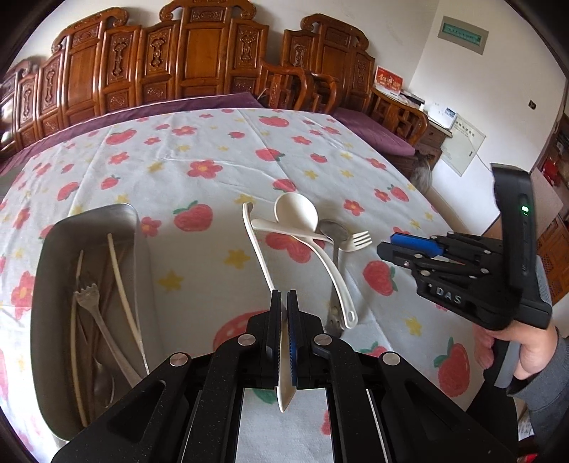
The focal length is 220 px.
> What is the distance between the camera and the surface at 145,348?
10.6 centimeters
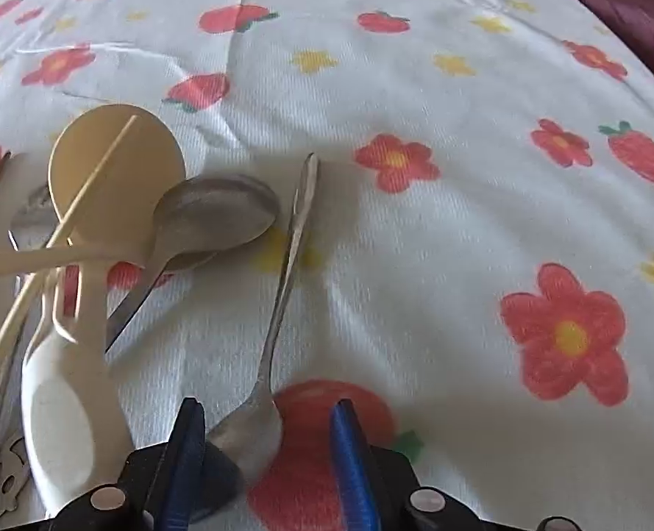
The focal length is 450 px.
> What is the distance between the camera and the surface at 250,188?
17.3 centimeters
